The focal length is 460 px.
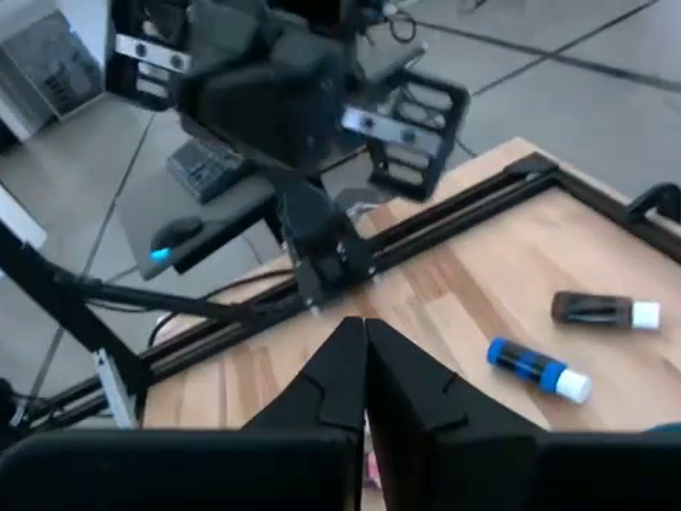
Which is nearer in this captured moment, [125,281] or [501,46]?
[125,281]

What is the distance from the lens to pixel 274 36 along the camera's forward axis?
21.4 cm

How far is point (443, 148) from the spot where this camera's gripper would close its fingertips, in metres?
0.138

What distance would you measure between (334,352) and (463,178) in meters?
0.796

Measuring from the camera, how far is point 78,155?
541.6 cm

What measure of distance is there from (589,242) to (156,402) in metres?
0.668

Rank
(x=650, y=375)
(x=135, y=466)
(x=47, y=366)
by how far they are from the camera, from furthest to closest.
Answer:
(x=47, y=366) → (x=650, y=375) → (x=135, y=466)

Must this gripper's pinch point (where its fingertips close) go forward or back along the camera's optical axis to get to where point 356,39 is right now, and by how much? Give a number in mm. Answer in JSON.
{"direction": "forward", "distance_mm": 127}

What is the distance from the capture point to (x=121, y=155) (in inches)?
197.74

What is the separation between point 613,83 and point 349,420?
288.2 centimetres

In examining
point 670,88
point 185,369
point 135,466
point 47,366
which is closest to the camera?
point 135,466

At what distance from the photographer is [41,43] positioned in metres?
5.148

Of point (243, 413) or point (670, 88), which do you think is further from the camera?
point (670, 88)

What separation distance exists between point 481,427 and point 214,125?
0.525 feet

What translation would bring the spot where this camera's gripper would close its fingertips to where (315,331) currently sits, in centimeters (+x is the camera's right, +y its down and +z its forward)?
(-4.4, 9.4, 57.8)

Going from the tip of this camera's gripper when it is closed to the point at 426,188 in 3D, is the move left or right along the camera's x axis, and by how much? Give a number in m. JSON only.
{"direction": "right", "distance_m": 0.037}

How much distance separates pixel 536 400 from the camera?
480 mm

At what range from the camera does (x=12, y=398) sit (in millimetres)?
745

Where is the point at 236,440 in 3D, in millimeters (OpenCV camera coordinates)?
(-8, 14, 35)

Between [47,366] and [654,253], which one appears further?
[47,366]

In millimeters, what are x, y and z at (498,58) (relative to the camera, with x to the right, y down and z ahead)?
(1083, -1350, 3204)

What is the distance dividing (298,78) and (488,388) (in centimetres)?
42.6

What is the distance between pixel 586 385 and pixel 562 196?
339mm

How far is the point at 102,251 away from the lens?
3396 millimetres

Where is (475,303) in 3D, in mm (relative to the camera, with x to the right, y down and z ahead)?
(176, 62, 610)

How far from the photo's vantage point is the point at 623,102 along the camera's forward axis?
2.251 m

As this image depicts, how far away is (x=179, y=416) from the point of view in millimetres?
665
